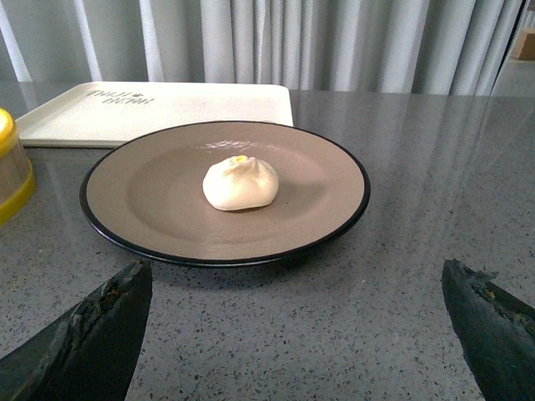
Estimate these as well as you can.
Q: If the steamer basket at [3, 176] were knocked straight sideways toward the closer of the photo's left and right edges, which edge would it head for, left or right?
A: Left
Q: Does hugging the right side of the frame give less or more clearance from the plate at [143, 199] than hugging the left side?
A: More
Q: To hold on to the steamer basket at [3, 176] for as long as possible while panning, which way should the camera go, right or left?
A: Left
